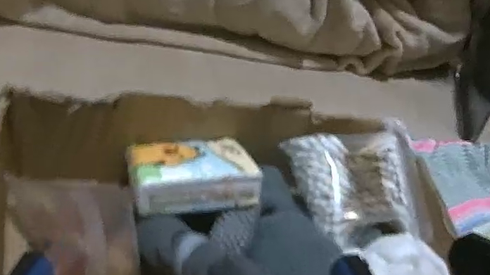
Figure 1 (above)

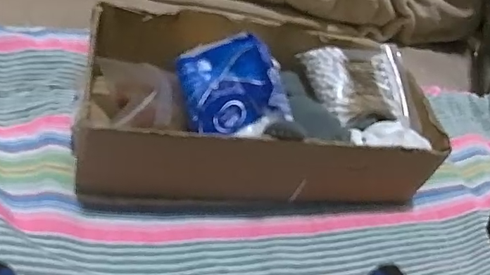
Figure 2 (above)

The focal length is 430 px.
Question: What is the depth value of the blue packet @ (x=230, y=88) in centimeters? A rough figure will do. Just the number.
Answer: 26

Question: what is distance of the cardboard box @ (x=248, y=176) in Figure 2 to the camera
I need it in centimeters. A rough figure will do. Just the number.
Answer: 26

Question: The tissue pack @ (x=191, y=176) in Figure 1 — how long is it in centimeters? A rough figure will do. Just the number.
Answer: 7

